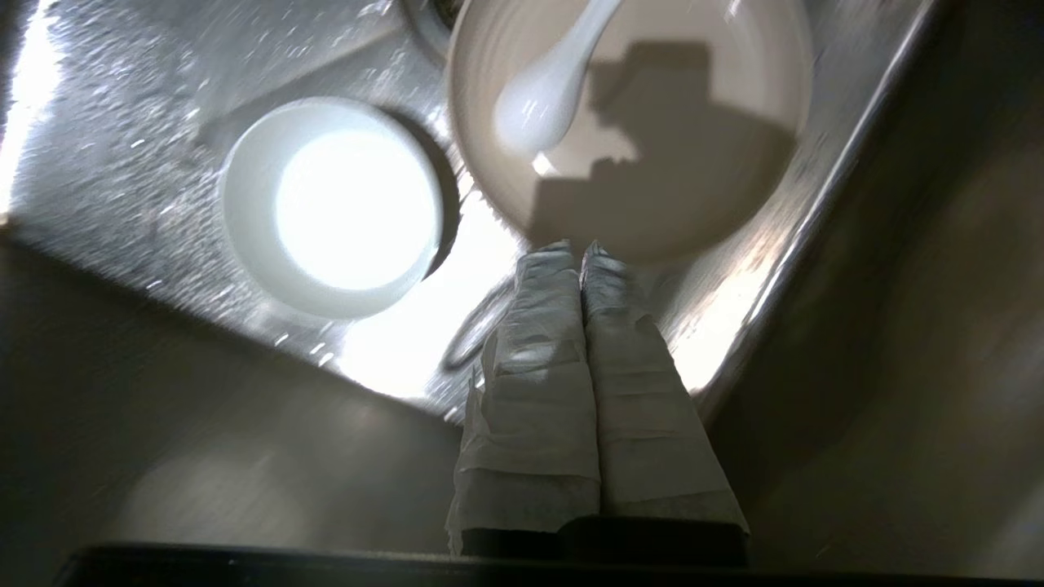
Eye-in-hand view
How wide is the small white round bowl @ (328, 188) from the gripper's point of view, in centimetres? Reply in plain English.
The physical width of the small white round bowl @ (328, 188) comes out to 13.0 cm.

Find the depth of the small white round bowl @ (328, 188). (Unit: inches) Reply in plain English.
From where the picture was taken, the small white round bowl @ (328, 188) is about 12.5 in away.

